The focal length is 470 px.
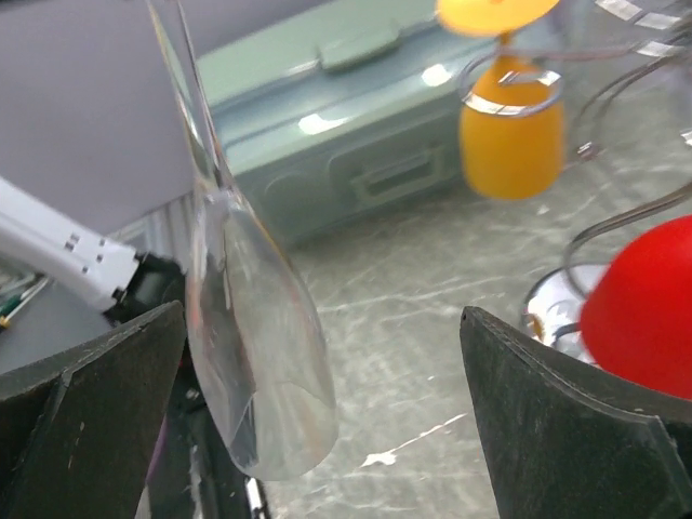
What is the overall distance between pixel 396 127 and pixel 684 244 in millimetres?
349

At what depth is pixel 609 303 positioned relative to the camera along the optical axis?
271 mm

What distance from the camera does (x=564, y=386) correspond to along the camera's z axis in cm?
8.4

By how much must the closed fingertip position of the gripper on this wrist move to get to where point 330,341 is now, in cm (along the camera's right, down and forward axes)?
(-1.1, 8.0, 41.3)

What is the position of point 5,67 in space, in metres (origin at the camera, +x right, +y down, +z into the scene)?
(-0.434, -0.245, 0.584)

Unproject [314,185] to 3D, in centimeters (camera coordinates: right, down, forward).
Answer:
(-3.9, -8.9, 56.2)

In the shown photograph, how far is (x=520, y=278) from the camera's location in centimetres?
54.6

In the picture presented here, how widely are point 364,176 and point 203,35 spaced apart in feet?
1.023

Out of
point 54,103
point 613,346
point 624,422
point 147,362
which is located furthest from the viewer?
point 54,103

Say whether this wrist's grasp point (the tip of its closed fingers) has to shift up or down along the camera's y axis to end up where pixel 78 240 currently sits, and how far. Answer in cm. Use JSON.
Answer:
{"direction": "up", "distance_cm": 3.7}

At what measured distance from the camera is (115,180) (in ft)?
2.438

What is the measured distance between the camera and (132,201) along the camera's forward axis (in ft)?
2.566

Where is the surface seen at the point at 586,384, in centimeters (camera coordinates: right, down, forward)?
(4.4, 2.3, 8.6)

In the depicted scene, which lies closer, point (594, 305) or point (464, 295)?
point (594, 305)

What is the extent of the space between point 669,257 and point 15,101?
29.36 inches

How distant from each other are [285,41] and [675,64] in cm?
42.8

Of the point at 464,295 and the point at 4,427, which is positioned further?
the point at 464,295

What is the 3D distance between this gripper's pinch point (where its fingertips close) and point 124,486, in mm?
69

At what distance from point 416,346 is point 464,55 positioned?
0.335m

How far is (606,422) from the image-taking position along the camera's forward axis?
0.069 meters

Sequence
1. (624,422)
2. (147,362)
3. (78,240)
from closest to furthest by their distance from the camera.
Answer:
(624,422) → (147,362) → (78,240)

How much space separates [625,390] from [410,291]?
1.620ft

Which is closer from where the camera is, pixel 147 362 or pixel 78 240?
pixel 147 362

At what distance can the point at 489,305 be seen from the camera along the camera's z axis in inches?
21.11

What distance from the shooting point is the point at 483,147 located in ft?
1.190

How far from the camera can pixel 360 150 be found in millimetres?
537

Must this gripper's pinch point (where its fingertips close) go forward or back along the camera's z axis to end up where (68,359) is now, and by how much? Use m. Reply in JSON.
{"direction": "back", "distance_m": 0.053}
